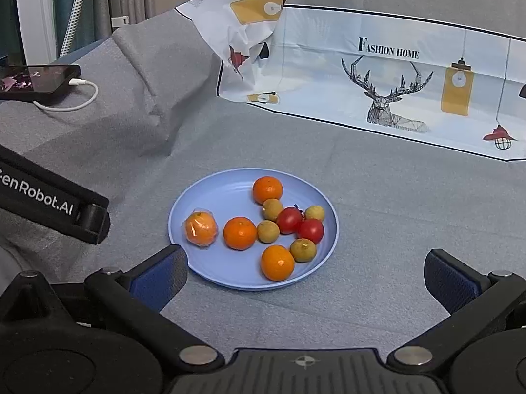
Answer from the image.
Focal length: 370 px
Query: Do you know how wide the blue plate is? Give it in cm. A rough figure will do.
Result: Side to side, the width of the blue plate is about 19 centimetres.
